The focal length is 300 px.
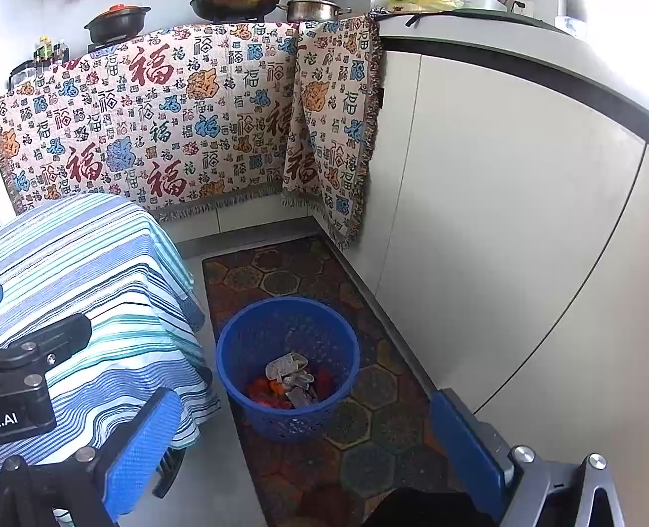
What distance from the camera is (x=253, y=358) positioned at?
64.1 cm

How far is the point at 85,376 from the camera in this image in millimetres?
217

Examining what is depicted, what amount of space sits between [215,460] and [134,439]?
2.078 feet

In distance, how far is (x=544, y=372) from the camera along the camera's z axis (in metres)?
0.352

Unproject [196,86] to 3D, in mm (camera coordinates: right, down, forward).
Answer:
(-336, -499, 681)

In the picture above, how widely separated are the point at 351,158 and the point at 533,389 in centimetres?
62.3

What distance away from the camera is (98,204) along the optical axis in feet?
1.593

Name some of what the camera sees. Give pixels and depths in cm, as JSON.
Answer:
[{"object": "blue striped cloth", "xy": [77, 274], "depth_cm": 32.0}, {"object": "mat", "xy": [358, 452], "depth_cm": 58.4}, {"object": "blue perforated waste basket", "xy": [235, 347], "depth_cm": 56.6}]

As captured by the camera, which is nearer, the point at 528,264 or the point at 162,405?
the point at 162,405

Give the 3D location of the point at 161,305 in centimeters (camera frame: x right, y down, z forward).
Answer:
(-23.3, 5.6, 38.8)

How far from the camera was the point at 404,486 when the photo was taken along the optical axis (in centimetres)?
52.0

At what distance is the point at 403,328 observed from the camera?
725 millimetres

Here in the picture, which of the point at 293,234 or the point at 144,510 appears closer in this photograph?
the point at 144,510

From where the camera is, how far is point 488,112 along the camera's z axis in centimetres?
37.4

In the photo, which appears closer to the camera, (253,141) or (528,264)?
(528,264)

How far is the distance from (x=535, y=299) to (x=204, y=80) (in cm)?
89.4

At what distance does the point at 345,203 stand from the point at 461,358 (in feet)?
1.560

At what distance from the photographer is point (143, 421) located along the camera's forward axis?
0.244 ft
